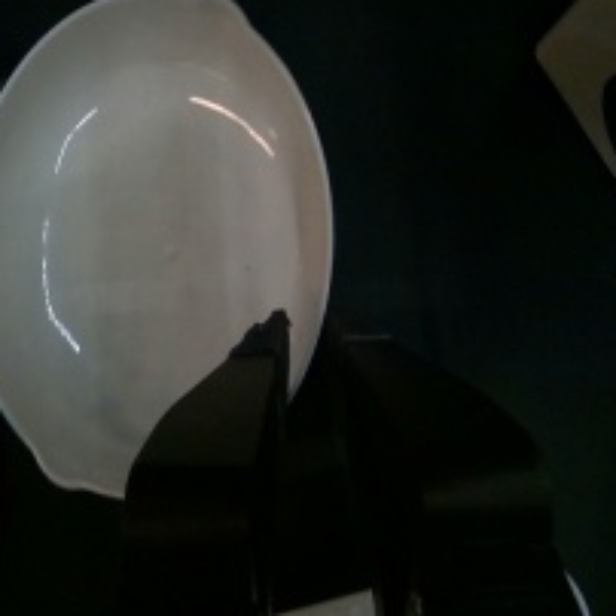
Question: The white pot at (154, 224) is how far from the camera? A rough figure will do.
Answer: That's 0.15 m.

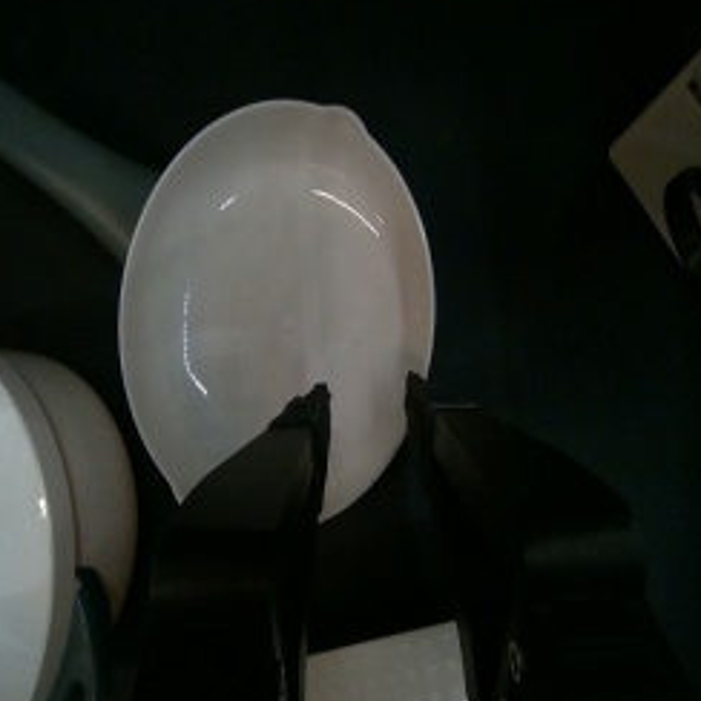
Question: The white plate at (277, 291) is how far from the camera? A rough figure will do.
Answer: That's 0.17 m.

